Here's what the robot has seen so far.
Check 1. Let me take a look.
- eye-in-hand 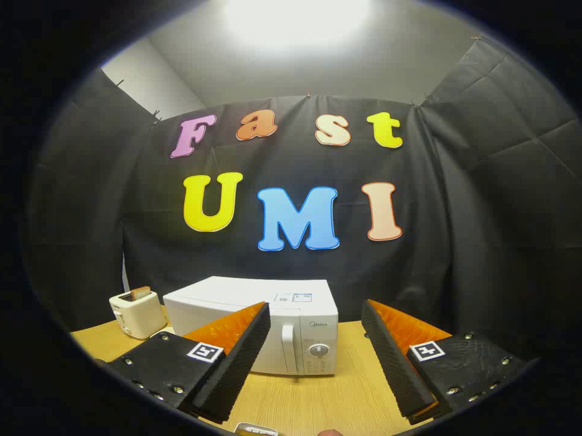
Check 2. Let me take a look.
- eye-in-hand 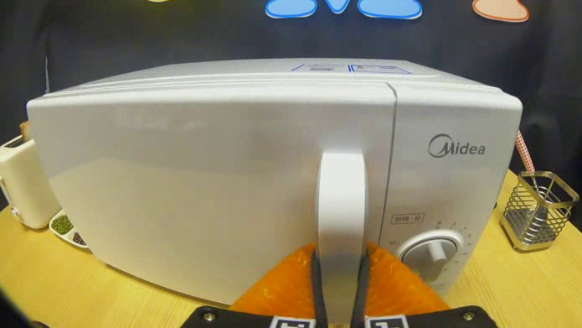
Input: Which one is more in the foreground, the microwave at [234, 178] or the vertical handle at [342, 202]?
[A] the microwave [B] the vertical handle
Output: [B] the vertical handle
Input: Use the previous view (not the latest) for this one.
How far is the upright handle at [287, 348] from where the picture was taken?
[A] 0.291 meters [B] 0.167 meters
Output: [A] 0.291 meters
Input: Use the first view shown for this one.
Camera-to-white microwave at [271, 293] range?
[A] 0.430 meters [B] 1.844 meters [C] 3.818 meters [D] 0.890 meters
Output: [A] 0.430 meters
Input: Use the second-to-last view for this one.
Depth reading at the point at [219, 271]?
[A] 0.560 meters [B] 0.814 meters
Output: [B] 0.814 meters
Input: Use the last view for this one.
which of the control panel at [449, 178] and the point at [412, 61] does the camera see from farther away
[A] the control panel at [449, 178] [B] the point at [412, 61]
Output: [B] the point at [412, 61]
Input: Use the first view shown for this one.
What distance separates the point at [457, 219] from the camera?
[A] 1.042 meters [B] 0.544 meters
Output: [B] 0.544 meters
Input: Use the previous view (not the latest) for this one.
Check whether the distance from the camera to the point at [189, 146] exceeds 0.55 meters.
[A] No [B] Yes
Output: [B] Yes
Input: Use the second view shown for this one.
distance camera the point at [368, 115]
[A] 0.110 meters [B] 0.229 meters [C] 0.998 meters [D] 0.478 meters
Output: [A] 0.110 meters
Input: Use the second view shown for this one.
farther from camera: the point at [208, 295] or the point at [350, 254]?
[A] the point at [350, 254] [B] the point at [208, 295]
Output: [B] the point at [208, 295]
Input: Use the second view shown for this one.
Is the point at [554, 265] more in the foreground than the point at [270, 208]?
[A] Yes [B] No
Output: [B] No
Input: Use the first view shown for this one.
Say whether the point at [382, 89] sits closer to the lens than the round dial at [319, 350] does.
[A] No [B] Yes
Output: [A] No
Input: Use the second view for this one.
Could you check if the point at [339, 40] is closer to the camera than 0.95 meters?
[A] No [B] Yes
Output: [B] Yes
